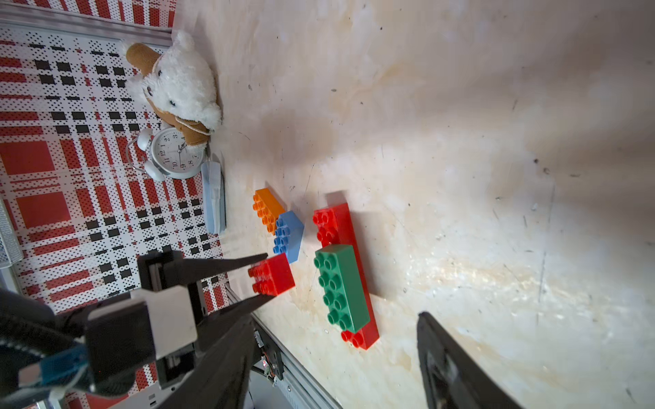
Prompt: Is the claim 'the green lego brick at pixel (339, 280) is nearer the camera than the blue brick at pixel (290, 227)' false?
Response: No.

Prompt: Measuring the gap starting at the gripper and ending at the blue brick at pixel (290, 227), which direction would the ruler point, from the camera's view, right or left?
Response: Left.

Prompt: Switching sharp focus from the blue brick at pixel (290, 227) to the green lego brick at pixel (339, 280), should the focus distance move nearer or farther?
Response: Nearer.

